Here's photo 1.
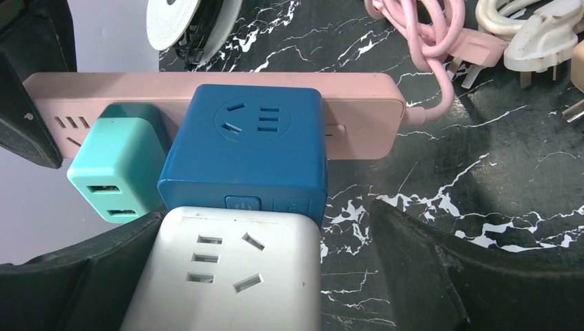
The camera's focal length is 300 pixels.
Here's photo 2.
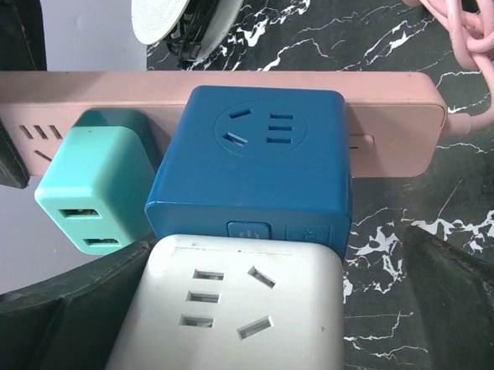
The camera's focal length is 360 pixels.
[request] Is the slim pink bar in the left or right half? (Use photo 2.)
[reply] Left
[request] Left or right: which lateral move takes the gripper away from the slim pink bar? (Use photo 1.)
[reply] Right
